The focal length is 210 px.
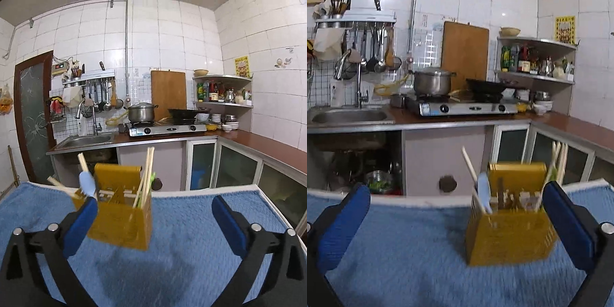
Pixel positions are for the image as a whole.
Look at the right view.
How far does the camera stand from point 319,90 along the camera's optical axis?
1.23m

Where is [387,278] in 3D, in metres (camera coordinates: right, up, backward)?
(-0.112, -0.203, -0.280)

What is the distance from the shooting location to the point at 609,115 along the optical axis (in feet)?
4.46

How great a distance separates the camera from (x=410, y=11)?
1285mm

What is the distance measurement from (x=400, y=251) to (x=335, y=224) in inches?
12.20

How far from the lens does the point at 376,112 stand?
123.3cm

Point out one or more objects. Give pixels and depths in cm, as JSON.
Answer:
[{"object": "yellow perforated plastic holder", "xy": [510, 236], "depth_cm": 30.1}, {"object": "blue terry towel", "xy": [404, 266], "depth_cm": 30.9}]

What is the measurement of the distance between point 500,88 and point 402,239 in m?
1.28

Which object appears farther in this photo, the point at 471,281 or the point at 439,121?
the point at 439,121

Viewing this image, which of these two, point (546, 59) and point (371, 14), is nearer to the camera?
point (371, 14)

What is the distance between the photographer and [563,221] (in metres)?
0.09

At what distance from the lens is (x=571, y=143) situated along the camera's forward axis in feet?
3.78

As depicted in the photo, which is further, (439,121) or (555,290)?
(439,121)

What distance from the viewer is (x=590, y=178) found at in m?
1.07

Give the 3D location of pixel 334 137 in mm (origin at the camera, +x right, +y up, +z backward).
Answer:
(-658, 68, -964)

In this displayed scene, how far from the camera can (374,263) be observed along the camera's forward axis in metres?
0.30

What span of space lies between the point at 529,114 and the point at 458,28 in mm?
902

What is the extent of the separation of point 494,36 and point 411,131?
1.24 metres
